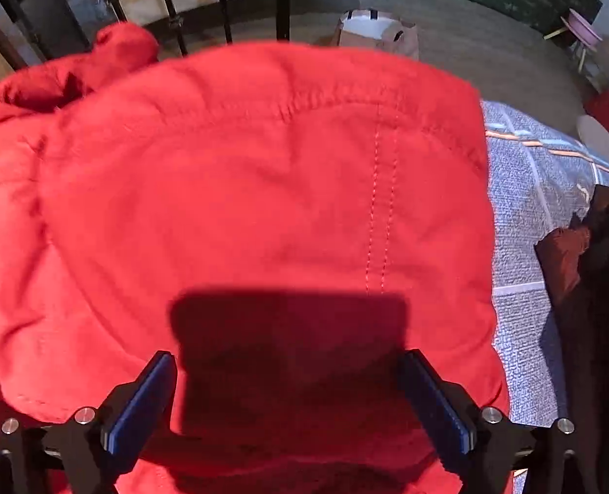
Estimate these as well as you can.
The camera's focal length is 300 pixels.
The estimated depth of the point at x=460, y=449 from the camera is 6.0 cm.
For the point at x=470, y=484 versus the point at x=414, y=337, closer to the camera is the point at x=470, y=484.
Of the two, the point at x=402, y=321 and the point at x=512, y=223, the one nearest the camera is the point at x=402, y=321.
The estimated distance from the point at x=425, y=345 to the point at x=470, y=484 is 7.1 cm.
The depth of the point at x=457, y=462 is 5.9 cm.
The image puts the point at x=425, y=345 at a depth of 11.4 cm.
